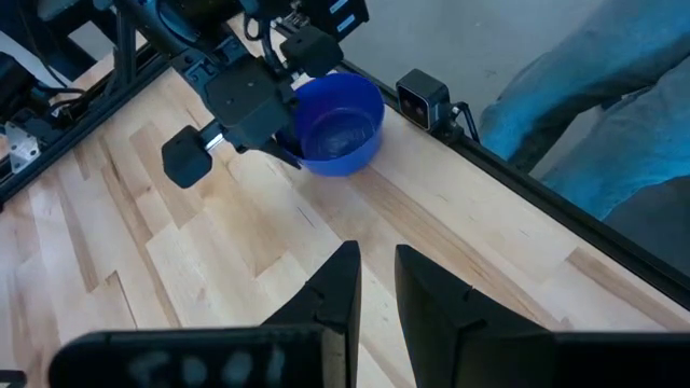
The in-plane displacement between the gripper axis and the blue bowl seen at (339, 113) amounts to 2.2 cm left and 1.0 cm up.
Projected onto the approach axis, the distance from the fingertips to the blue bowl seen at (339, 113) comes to 30.7 cm.
